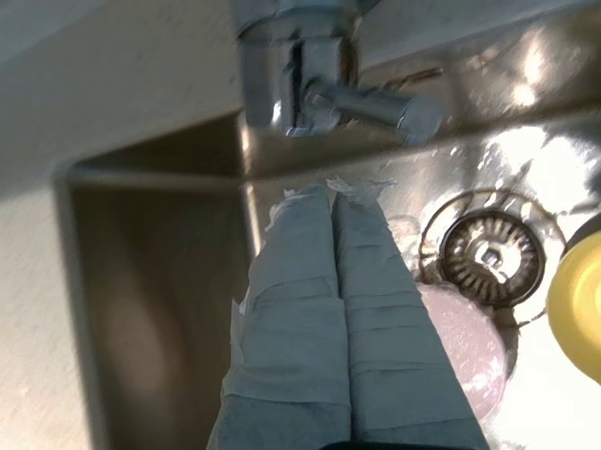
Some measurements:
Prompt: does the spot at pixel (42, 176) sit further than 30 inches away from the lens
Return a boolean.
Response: false

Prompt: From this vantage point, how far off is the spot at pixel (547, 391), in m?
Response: 0.403 metres

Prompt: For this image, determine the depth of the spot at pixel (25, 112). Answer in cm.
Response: 37.7 centimetres

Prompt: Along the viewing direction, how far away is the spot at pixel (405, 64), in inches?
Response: 9.5 inches

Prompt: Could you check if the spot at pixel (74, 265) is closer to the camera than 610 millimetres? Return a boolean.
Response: true

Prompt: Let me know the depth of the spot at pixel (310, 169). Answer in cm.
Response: 48.8 centimetres

